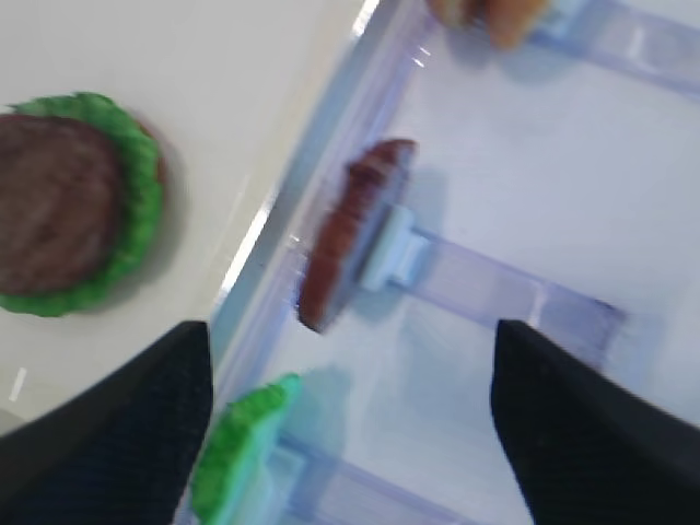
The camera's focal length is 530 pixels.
I need to move sideways to line up with the patty at <61, 183>, and the move is 14 cm to the left.
Projected onto the approach axis, the distance from the fingertips to the patty at <61, 183> comes to 15 cm.
